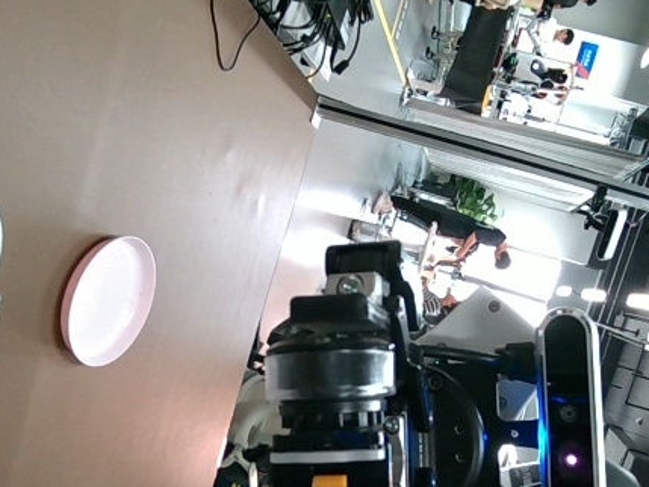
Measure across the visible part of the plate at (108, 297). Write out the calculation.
True size ≈ 18.1 cm
Edge pixels: (86, 363), (128, 237)
Apparent size = √((128 − 86)² + (363 − 237)²) = 133 px
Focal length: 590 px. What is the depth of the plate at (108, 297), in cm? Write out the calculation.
Distance from the camera = focal length × true size ÷ apparent size = 590 × 18.1 ÷ 133 = 80.3 cm
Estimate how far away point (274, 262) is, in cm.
147.0
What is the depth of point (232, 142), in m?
1.049
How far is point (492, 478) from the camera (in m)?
0.242
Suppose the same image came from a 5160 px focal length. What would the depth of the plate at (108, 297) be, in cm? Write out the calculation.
Distance from the camera = focal length × true size ÷ apparent size = 5160 × 18.1 ÷ 133 = 702.2 cm
